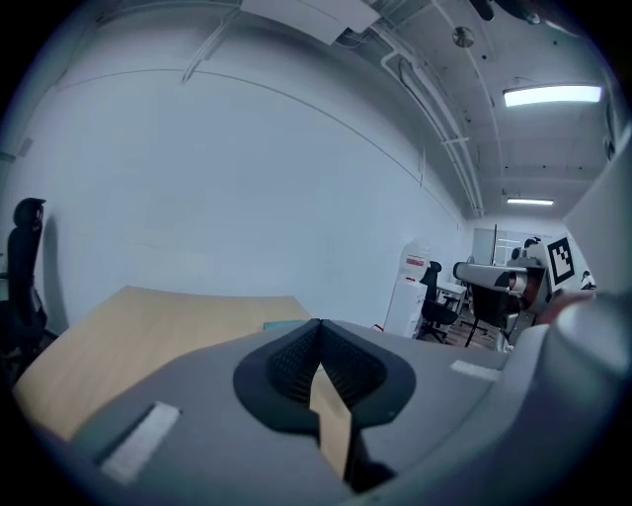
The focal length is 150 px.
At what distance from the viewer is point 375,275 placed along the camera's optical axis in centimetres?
132.3

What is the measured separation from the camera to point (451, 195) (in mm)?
2364

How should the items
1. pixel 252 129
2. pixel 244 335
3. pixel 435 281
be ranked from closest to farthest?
pixel 244 335 → pixel 252 129 → pixel 435 281

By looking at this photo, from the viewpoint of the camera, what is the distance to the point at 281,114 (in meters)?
0.730

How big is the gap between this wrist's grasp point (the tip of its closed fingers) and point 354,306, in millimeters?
1248

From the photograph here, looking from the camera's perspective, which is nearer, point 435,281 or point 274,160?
point 274,160

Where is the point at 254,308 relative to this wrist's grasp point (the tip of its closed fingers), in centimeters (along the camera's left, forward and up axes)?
(30.8, 54.7, -22.3)

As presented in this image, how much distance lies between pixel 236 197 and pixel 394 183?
139.6cm

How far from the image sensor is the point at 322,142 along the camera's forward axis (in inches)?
35.11

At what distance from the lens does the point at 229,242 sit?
2.342 feet

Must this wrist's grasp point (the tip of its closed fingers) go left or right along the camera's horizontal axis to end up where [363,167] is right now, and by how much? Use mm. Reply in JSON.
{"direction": "right", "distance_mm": 373}

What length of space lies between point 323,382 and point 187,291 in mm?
770

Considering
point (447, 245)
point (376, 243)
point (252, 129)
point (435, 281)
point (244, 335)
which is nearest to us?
point (244, 335)

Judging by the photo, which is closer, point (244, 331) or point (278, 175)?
point (244, 331)

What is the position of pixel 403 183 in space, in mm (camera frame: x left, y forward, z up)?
(-929, 1397, 733)

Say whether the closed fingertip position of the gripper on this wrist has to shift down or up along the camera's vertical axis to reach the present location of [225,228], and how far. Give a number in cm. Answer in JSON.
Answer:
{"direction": "up", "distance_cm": 17.0}

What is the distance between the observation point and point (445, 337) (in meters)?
1.575

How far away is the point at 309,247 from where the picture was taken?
94.8 cm

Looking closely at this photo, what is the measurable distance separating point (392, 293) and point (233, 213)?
166.2 centimetres

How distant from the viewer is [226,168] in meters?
0.651

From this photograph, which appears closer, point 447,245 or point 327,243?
point 327,243

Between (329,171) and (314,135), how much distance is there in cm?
26.8

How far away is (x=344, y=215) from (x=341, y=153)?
46.8 cm

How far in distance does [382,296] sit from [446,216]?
7.359ft

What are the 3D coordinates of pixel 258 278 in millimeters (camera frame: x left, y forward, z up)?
(334, 808, -153)

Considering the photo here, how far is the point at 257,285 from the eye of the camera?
2.656ft

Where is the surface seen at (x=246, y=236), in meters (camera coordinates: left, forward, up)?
(0.378, 0.752, 0.078)
